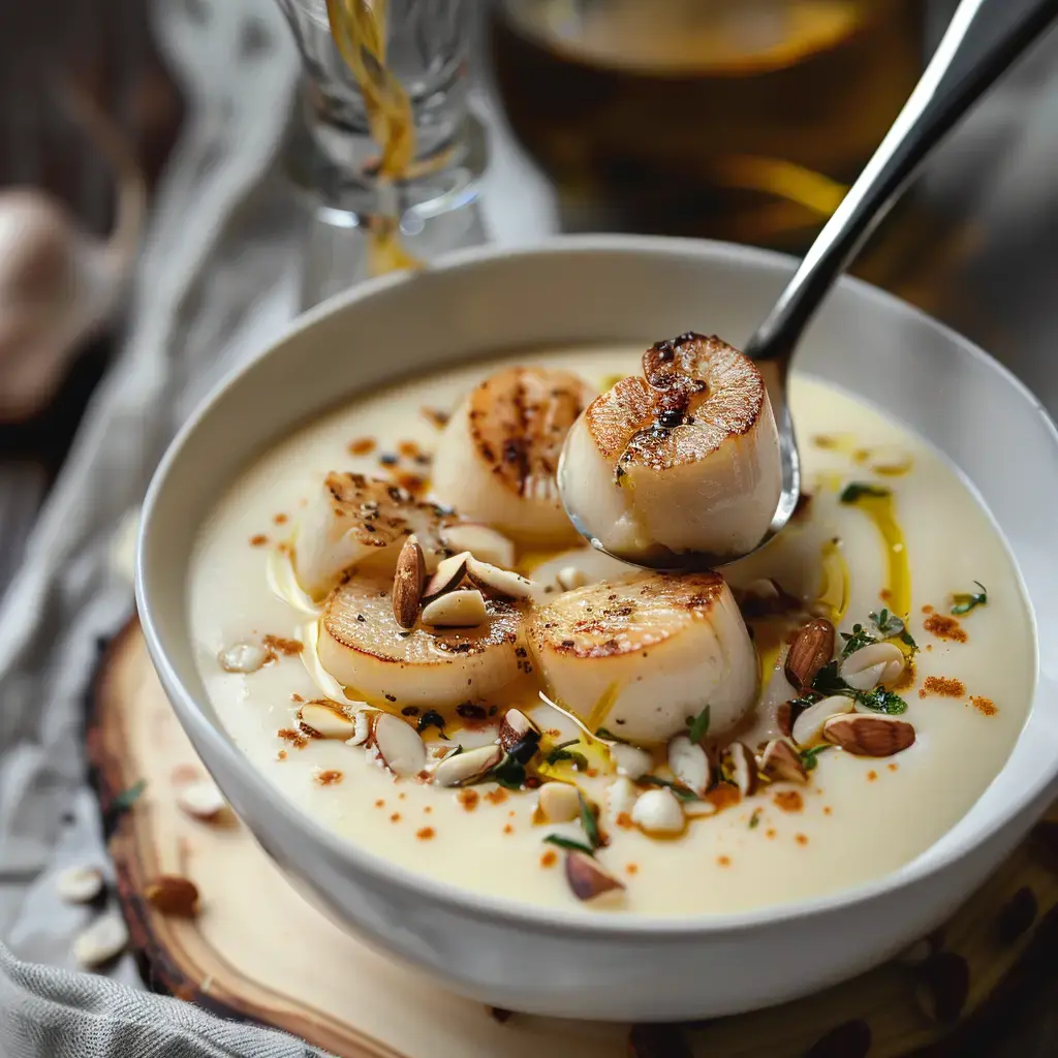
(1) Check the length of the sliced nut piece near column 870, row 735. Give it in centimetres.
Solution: I'd put the sliced nut piece near column 870, row 735 at 1.6 centimetres.
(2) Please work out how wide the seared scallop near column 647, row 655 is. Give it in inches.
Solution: roughly 1.6 inches
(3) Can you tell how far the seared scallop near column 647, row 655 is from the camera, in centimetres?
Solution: That's 36.5 centimetres.
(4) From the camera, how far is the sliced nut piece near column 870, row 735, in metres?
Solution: Looks like 0.371 metres.
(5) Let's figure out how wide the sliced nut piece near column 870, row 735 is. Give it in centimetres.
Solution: About 0.7 centimetres, judging by the image.
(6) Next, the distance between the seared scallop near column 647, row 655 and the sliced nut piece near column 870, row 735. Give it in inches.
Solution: It's about 1.7 inches.
